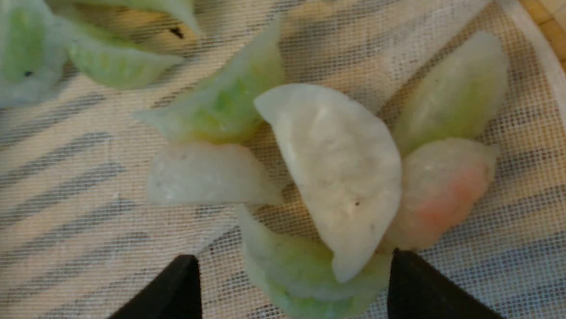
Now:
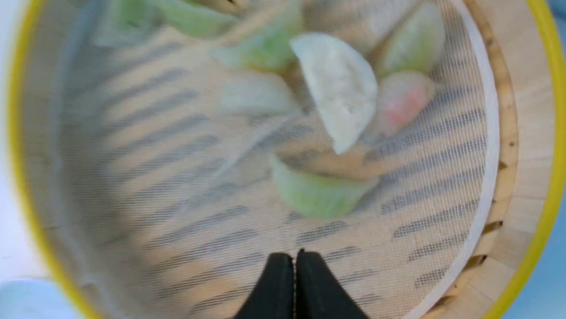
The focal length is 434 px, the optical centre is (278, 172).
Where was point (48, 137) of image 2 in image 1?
out of view
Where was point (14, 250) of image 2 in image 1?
out of view
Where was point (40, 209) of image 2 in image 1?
out of view
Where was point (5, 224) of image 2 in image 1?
out of view
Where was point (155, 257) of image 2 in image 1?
out of view
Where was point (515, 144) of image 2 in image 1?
out of view
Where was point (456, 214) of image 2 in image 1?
out of view
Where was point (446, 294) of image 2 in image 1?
out of view
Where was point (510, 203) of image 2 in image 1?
out of view
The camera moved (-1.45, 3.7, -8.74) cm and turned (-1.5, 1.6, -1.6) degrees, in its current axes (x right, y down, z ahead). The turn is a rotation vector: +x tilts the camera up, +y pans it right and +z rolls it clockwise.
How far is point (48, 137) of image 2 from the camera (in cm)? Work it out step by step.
In image 1: out of view, so can't triangulate
Estimated depth ≈ 23.8 cm
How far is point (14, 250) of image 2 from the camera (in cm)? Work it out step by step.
In image 1: out of view, so can't triangulate
Estimated depth ≈ 29.3 cm
